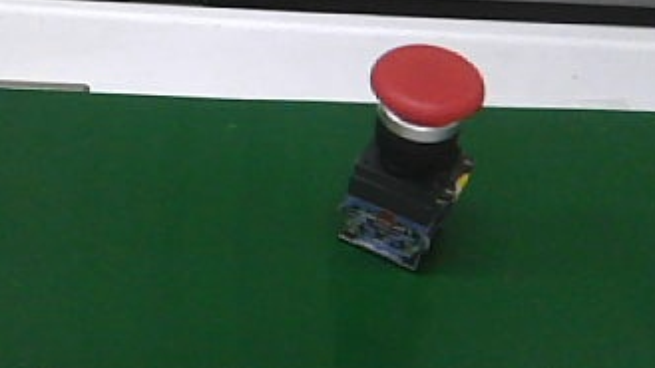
<question>What depth does the camera see the green conveyor belt at? Reply in plain English.</question>
<answer>Measured from the camera, the green conveyor belt is 362 mm away.</answer>
<question>What's the depth of the red button @ <427, 86> in this frame? Reply in plain English.</question>
<answer>The red button @ <427, 86> sits 316 mm from the camera.</answer>
<question>will need to grip the red button @ <427, 86>, how wide is it
Reply in plain English.</question>
<answer>The real width of the red button @ <427, 86> is roughly 36 mm.</answer>
